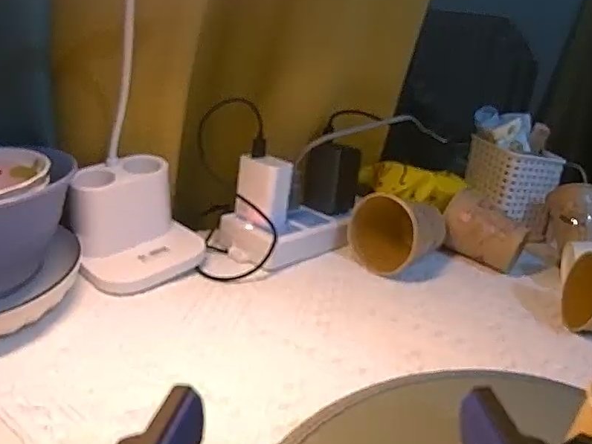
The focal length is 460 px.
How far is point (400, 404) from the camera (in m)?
0.258
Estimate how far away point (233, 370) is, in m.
0.267
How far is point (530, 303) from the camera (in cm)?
40.7
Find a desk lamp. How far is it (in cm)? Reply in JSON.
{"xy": [134, 246], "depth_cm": 35.1}
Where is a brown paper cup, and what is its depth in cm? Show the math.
Location: (390, 233)
Opposite edges: (384, 275), (405, 200)
Size in pixels = √((405 − 384)² + (275 − 200)²) = 78 px
True size ≈ 7.1 cm
Depth = focal length × true size ÷ size in pixels = 460 × 7.1 ÷ 78 = 41.9 cm
